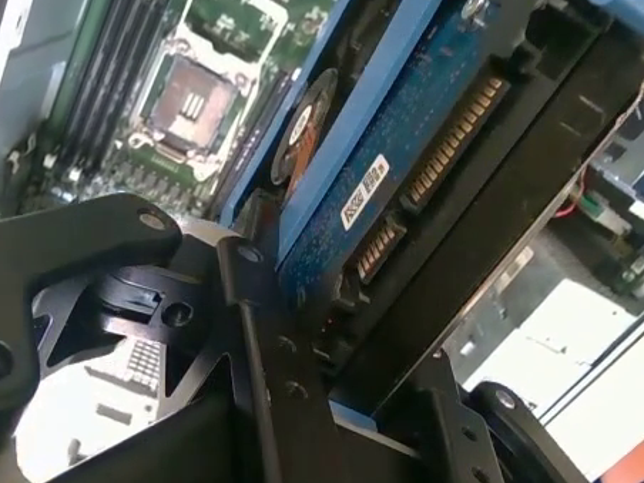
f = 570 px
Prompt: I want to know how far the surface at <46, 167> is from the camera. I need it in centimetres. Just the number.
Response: 44.4

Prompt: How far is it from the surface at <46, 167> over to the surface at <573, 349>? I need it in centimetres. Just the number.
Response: 41.4

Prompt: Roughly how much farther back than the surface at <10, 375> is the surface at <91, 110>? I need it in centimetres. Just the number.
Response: 36.7

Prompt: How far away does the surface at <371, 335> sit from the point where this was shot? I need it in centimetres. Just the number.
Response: 10.7

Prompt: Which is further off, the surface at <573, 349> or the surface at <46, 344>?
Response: surface at <573, 349>

